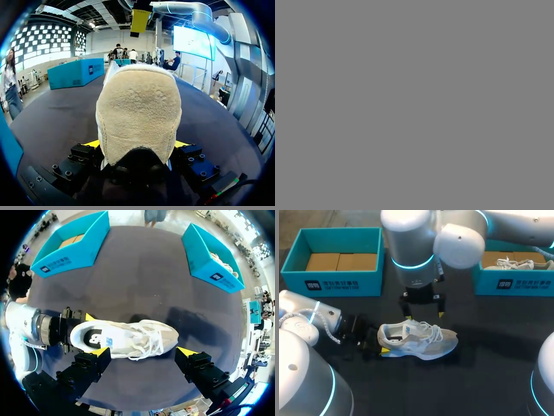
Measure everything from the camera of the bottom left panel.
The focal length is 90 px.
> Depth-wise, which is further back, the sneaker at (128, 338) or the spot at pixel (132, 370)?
The spot at pixel (132, 370)
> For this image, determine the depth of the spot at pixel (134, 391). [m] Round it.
0.26 m
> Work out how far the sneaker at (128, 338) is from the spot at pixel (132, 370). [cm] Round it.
16 cm
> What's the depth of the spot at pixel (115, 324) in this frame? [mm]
180 mm
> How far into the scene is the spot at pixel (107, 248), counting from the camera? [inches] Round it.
11 in
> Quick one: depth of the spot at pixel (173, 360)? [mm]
287 mm
